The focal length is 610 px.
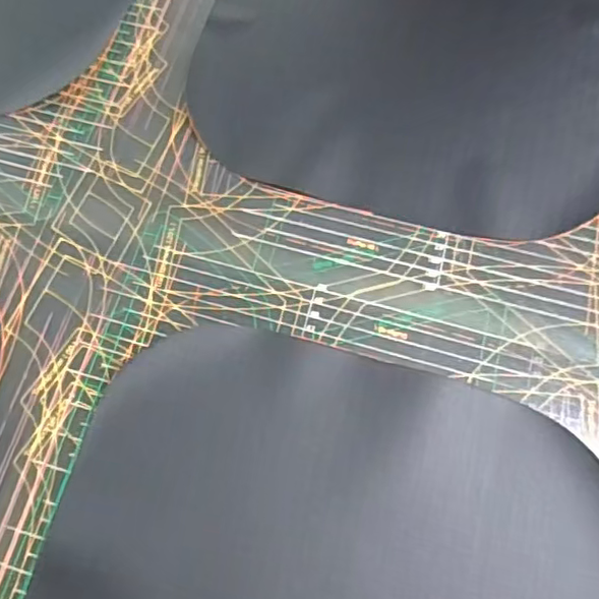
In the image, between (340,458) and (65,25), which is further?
(65,25)

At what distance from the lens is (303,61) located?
0.471 metres

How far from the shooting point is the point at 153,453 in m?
0.363

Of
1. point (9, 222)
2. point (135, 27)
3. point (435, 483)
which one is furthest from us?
point (135, 27)

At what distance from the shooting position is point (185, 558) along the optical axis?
13.70 inches

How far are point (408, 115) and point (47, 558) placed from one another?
0.384m

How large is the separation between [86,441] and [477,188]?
314 millimetres

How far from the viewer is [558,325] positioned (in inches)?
16.37

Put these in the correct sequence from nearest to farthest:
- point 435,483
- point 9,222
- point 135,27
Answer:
1. point 435,483
2. point 9,222
3. point 135,27

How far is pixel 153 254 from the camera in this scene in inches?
16.30

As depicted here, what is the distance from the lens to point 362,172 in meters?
0.446

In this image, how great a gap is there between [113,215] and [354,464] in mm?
234

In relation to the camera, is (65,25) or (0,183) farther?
(65,25)

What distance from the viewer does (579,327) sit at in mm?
417

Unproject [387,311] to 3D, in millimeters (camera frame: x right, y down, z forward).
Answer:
(55, 8, 412)

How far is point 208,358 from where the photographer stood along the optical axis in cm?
38.2

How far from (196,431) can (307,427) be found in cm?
6.8

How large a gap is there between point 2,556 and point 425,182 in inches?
14.43

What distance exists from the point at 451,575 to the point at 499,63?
1.187ft

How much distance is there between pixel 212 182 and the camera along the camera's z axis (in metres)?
0.436

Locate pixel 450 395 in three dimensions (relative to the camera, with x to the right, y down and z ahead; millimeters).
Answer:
(89, 59, 391)

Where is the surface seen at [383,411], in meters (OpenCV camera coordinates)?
(0.049, 0.069, 0.385)
